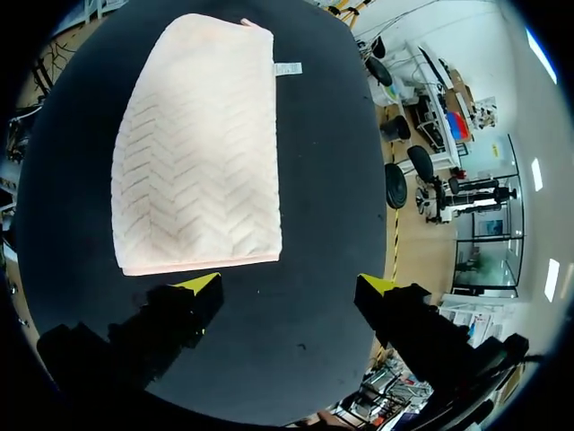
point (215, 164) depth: 195 mm
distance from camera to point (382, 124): 1574 mm
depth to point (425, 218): 2063 mm
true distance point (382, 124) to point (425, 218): 1391 mm
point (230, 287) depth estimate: 197 mm
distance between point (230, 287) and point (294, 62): 373 mm
